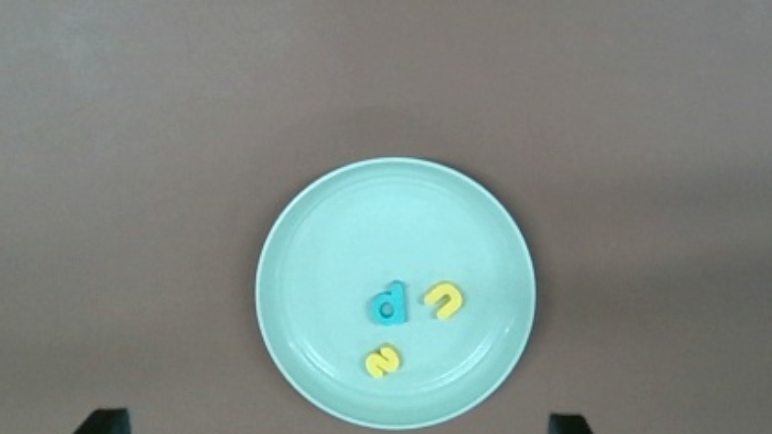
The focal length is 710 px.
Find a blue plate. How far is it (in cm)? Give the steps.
Location: (381, 231)
Endpoints: (257, 292), (535, 292)
Size in pixels = 535 - 257 = 278 px
True size ~ 19.7 cm
Depth = focal length * true size / size in pixels = 710 * 19.7 / 278 = 50.3 cm
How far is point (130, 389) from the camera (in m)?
0.543
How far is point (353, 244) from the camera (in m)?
0.518
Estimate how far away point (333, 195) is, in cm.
50.8
